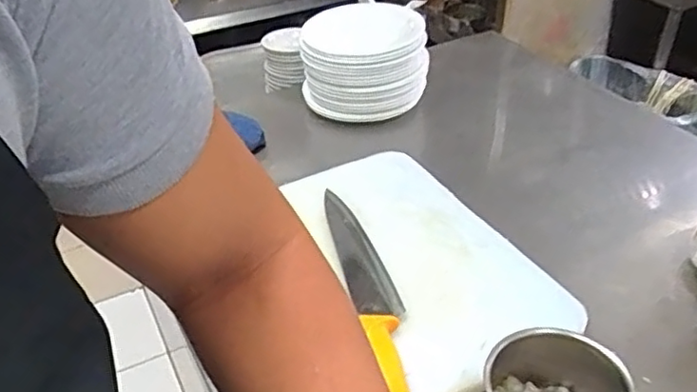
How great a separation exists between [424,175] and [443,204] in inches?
2.34

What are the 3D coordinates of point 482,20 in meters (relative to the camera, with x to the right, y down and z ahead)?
(0.419, -0.543, 2.050)

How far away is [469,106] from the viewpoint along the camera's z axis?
3.882 ft

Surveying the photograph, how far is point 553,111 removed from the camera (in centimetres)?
108.6

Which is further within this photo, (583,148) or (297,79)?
(297,79)

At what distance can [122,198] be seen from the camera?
27.0cm

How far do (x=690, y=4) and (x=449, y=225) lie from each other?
4.625 ft

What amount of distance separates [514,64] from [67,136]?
3.486 feet

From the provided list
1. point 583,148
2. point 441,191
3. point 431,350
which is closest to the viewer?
point 431,350

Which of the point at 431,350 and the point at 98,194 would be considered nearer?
the point at 98,194

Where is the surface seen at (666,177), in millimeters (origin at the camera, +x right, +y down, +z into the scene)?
(444, -24, 903)

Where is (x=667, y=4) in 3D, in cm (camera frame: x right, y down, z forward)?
(85.1, -50.5, 175.6)

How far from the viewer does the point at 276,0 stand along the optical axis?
7.657 feet

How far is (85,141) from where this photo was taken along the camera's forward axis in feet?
0.803

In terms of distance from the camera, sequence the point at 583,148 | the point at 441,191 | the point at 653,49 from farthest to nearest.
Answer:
the point at 653,49, the point at 583,148, the point at 441,191

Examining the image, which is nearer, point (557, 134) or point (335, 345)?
point (335, 345)

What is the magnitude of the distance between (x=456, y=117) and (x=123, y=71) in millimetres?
972

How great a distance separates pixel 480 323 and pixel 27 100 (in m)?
0.511

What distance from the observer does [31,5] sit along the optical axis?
198mm

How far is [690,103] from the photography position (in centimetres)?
174.0

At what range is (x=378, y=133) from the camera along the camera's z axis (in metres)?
1.014

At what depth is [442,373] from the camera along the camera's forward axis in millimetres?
608

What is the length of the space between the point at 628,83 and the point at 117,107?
6.165 ft
